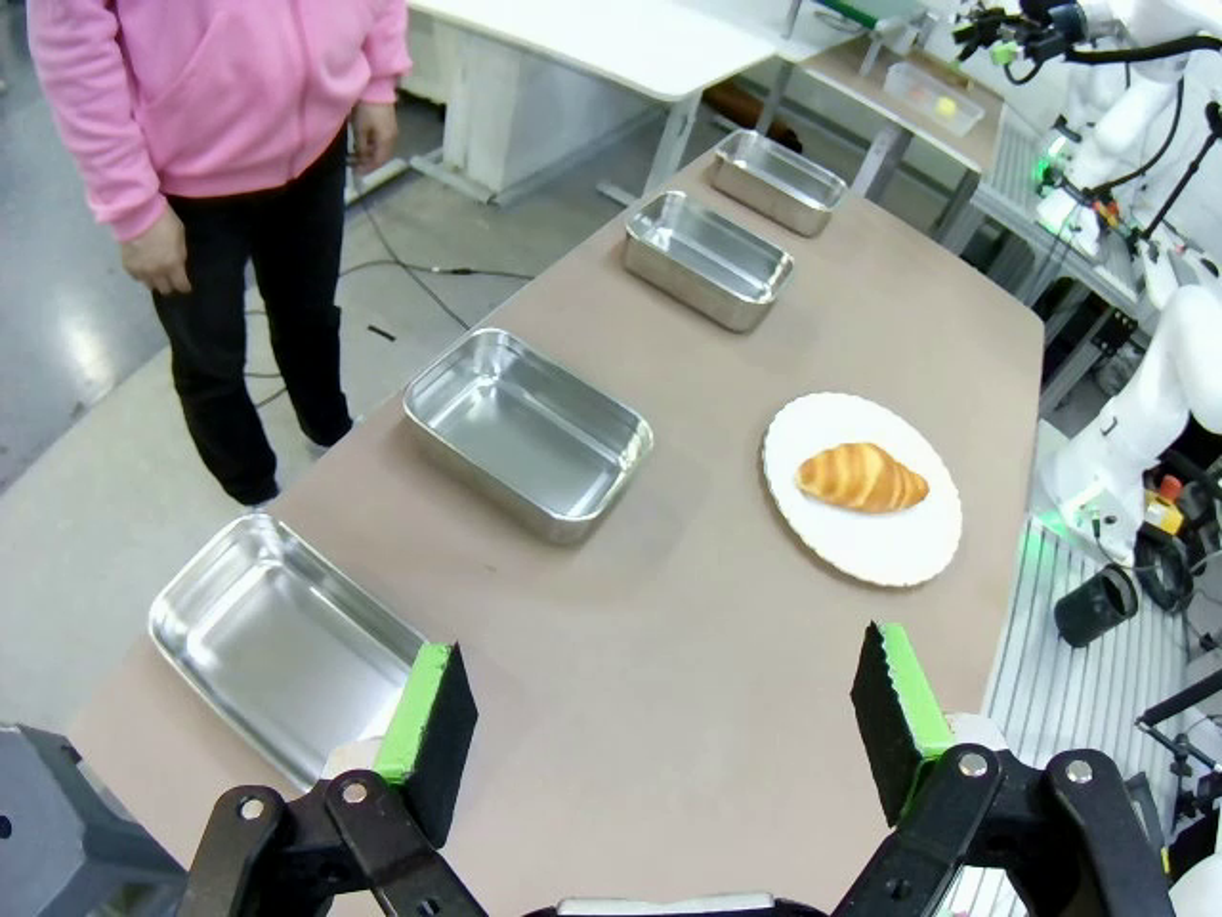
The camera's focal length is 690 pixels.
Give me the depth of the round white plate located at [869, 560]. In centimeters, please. It's about 59.7 cm away.
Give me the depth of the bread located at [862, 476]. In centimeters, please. It's about 61.1 cm away.
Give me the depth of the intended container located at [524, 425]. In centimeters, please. It's about 59.4 cm away.
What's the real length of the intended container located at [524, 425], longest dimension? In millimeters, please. Maybe 186 mm.
